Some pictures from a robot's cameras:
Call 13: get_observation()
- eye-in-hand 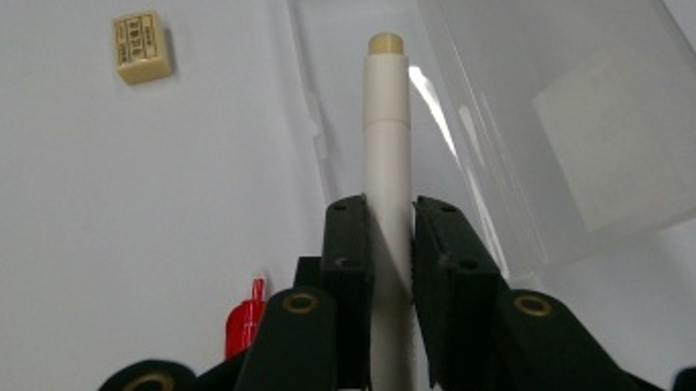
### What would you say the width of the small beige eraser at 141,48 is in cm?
2.5 cm.

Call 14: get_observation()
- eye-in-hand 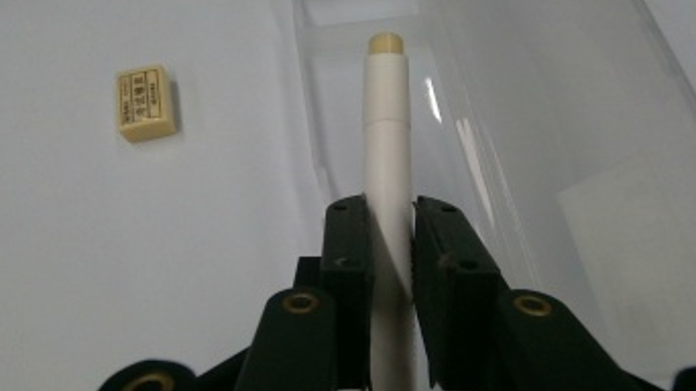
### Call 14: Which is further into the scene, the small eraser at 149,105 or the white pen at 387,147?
The small eraser.

